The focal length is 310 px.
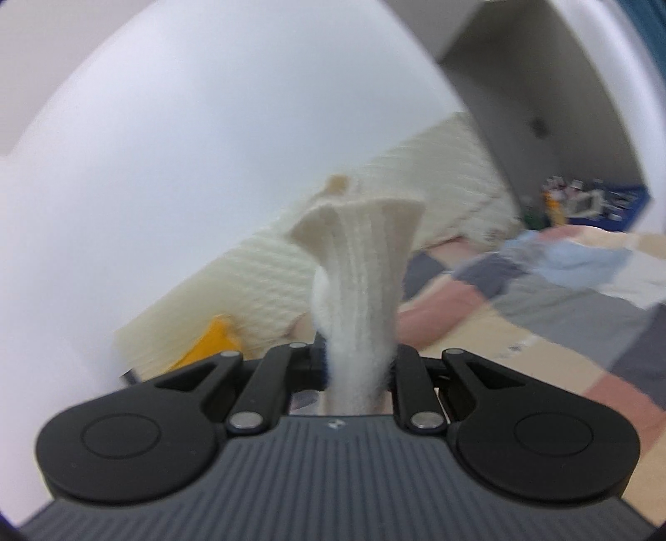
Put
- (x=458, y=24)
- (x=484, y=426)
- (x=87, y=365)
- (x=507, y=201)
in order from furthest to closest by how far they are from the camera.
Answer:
(x=87, y=365)
(x=507, y=201)
(x=458, y=24)
(x=484, y=426)

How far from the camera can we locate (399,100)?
114.3cm

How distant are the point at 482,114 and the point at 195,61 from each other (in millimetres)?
1288

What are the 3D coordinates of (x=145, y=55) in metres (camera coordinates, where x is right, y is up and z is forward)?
(-0.990, 1.015, 1.065)

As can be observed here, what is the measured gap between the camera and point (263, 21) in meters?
1.083

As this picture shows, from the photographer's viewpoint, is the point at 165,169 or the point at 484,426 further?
the point at 165,169

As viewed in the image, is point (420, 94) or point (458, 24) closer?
point (458, 24)

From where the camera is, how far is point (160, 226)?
3.855ft

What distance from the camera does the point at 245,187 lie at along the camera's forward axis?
116.9 cm

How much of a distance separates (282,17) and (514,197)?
4.256ft

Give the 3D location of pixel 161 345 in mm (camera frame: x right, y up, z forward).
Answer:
(-778, -380, 1122)

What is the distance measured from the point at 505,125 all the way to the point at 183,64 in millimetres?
1461

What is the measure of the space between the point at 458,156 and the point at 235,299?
101.0 centimetres

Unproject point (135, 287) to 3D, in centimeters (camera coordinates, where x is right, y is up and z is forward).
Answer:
(-96.2, -14.2, 119.6)

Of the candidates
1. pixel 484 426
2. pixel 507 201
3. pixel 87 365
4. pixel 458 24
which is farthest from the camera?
pixel 87 365

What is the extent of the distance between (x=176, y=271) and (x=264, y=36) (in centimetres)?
112.1

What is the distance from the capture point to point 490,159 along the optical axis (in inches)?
41.98

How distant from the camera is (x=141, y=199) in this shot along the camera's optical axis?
3.800 feet

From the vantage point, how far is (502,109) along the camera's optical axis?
105.0 cm

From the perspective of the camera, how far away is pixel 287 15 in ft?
3.555

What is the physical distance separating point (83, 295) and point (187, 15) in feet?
5.083

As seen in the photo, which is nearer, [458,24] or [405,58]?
[458,24]

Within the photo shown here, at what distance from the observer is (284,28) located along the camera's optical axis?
1.094 metres
